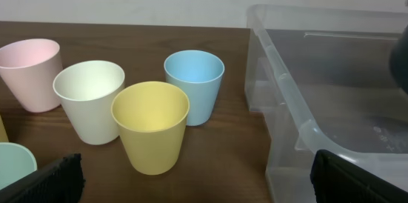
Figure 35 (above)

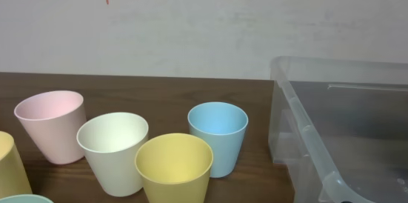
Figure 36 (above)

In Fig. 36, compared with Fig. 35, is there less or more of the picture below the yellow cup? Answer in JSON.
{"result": "less"}
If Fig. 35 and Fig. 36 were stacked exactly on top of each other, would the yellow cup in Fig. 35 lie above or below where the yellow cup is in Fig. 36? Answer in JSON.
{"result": "above"}
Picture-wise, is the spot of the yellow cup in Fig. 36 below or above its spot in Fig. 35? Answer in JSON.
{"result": "below"}
